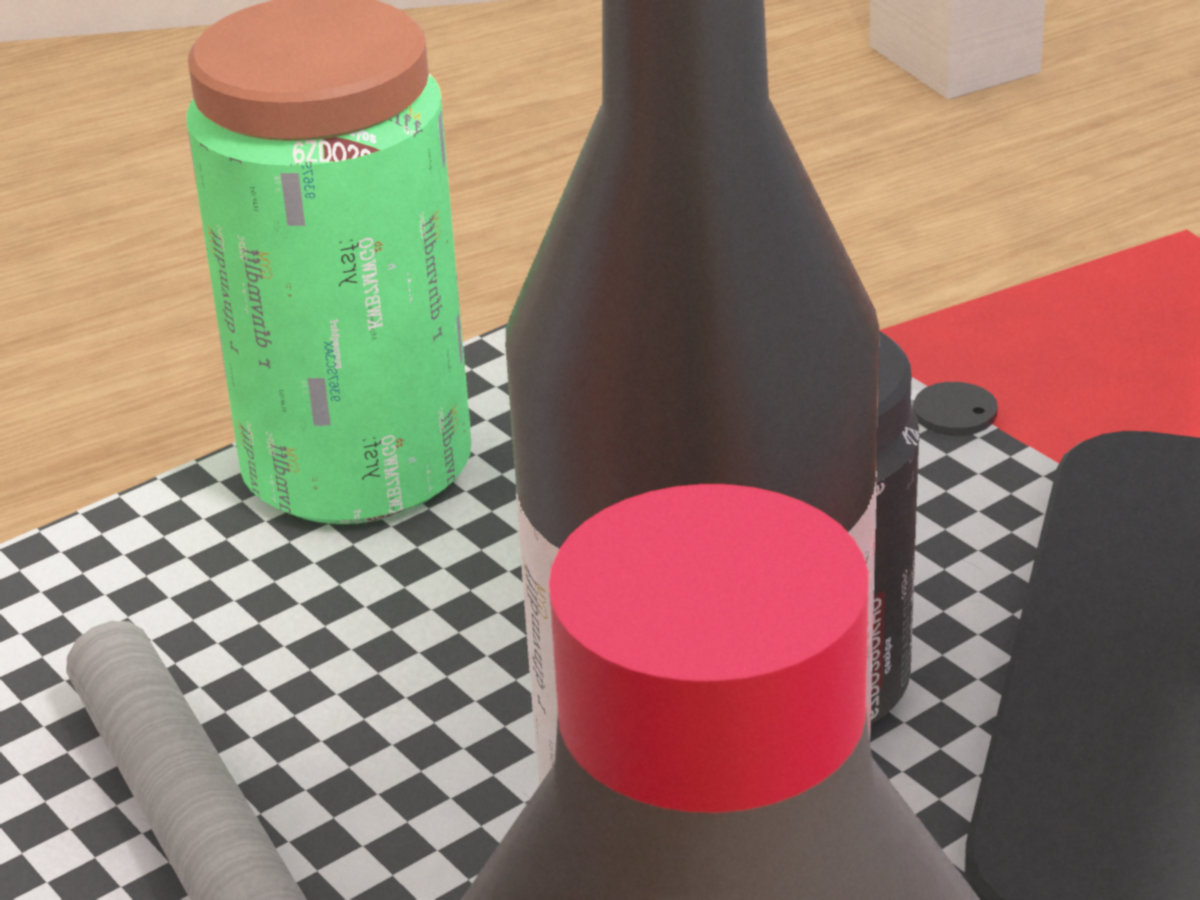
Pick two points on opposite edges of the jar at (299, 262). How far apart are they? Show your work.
Real size ≈ 7.2 cm
Edges: (209, 271), (454, 249)
Size in pixels = √((454 - 209)² + (271 - 249)²) = 246 px
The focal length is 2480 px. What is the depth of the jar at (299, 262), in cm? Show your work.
Distance = focal length · real size / size in pixels = 2480 · 7.2 / 246 = 72.6 cm
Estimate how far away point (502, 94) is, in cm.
290.2
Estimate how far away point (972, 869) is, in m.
0.623
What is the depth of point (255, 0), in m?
3.084
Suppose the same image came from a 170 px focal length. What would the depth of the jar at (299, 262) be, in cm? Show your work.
Distance = focal length · real size / size in pixels = 170 · 7.2 / 246 = 5.0 cm
